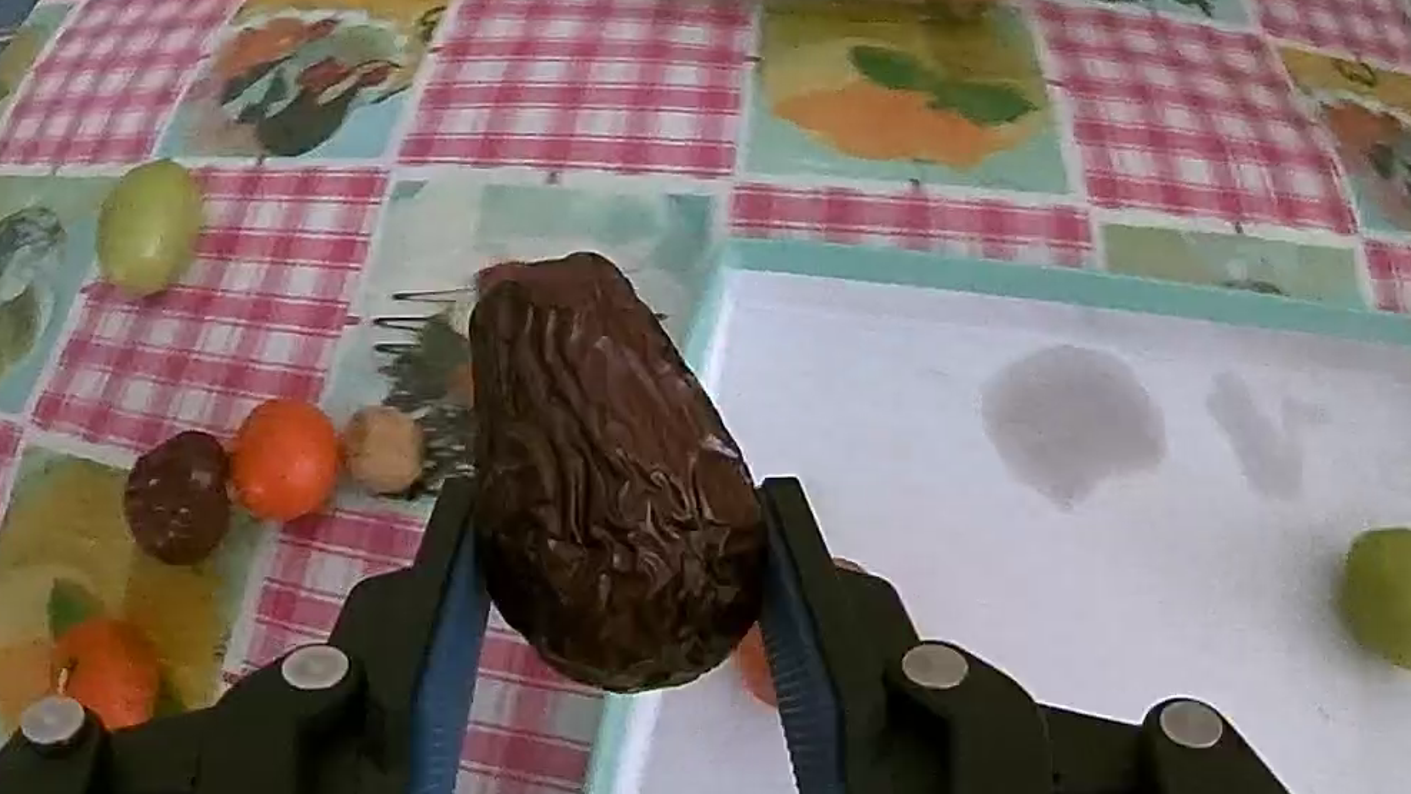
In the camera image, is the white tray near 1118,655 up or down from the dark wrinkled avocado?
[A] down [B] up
A
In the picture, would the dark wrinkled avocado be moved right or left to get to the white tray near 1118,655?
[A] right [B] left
A
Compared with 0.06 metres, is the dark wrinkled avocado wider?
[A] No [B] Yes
A
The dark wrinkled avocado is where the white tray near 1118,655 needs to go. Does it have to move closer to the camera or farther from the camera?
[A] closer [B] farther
A
